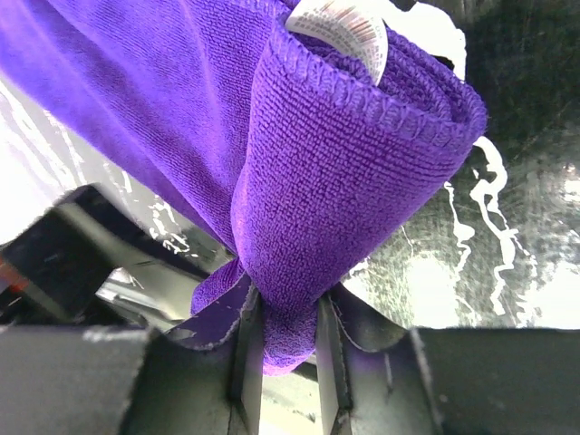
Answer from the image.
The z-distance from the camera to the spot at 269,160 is 9cm.
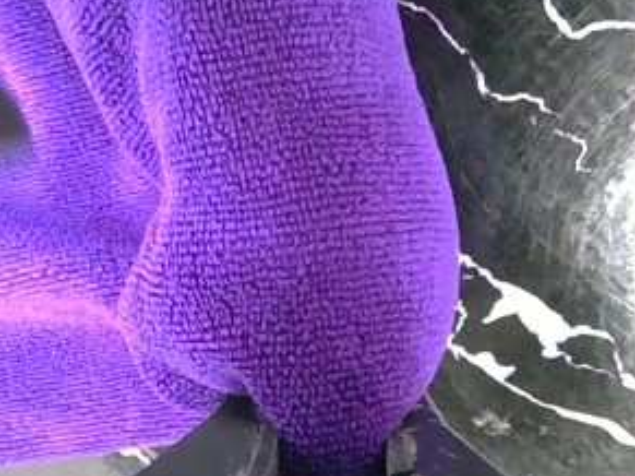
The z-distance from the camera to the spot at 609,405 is 16cm.
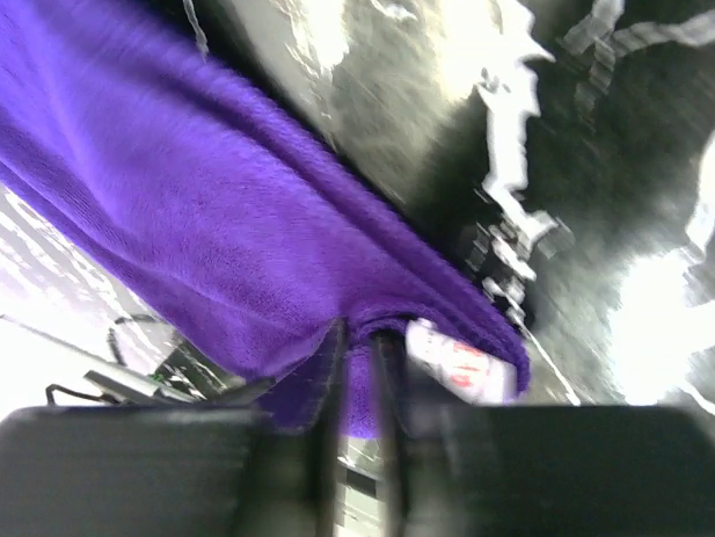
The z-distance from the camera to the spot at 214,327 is 19cm.
